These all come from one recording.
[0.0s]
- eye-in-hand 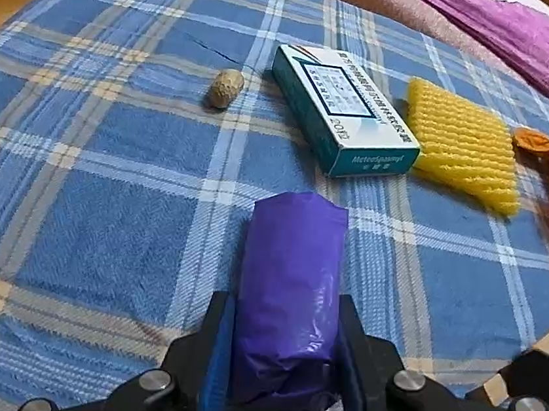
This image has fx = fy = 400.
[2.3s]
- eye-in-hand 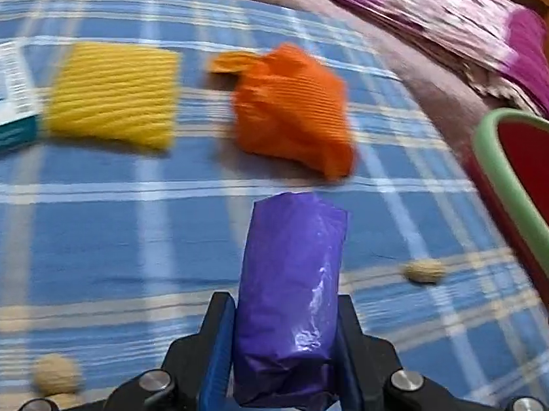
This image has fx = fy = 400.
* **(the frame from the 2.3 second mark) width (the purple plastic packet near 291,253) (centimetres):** 2.9
